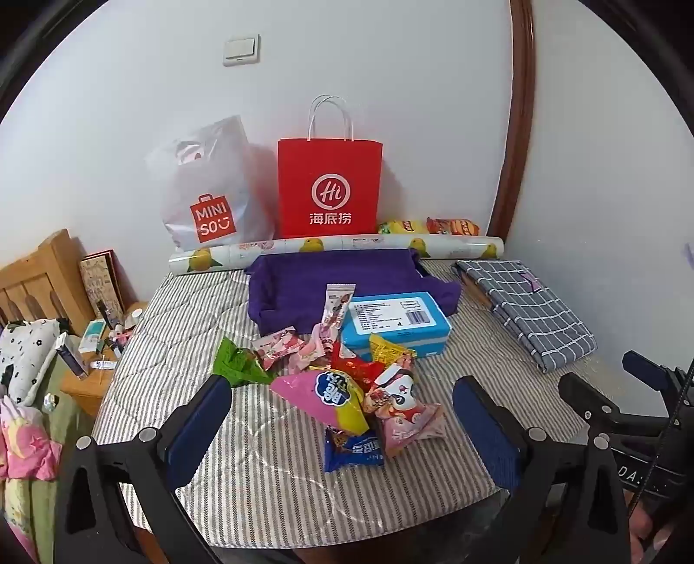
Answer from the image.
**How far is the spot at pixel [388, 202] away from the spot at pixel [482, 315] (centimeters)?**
About 40.9cm

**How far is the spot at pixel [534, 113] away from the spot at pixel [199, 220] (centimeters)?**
About 97.5cm

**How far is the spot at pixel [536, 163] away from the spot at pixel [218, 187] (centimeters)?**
About 85.9cm

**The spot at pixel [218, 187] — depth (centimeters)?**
About 46.2cm

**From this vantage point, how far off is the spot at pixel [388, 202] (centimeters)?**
About 70.3cm

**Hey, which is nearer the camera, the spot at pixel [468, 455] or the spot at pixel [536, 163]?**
The spot at pixel [468, 455]

